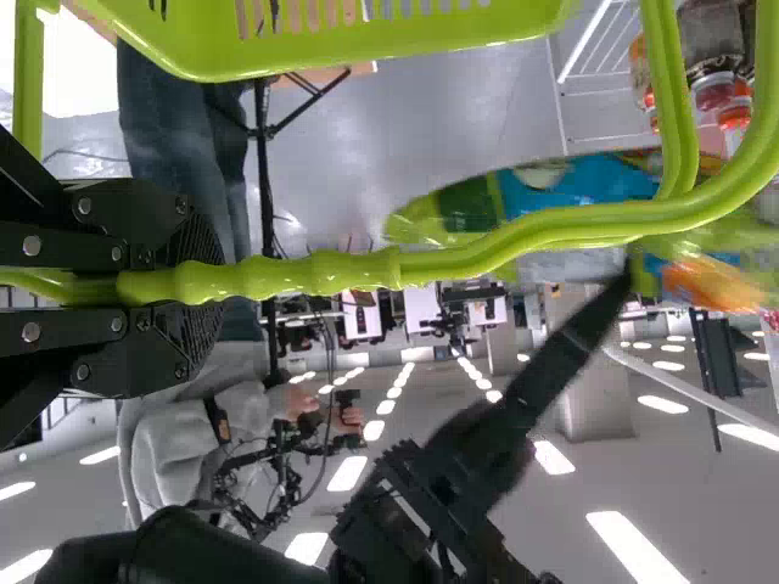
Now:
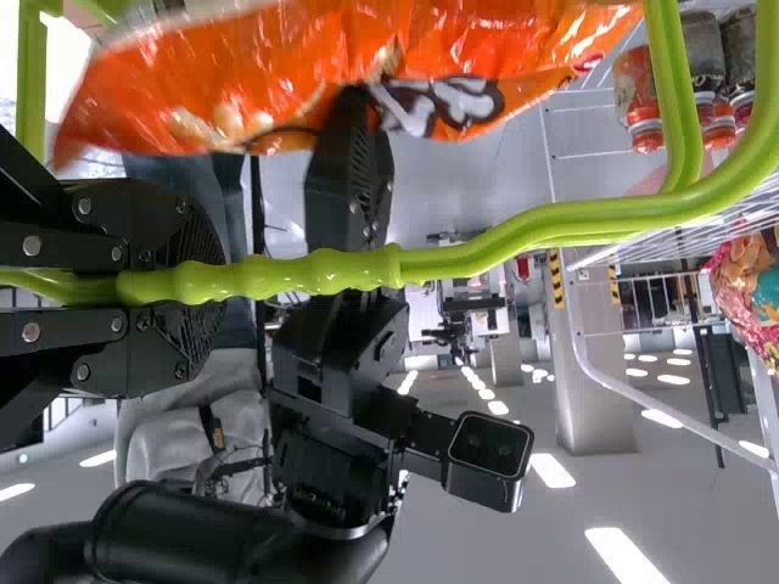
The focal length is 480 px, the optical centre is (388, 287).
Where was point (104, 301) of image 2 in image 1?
on the gripper
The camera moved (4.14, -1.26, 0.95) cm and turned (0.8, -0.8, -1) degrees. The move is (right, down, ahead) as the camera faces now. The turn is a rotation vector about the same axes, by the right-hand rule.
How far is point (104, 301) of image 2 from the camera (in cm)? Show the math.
Match in image 1: it moves with the camera, so can't triangulate
Estimated depth ≈ 13.9 cm
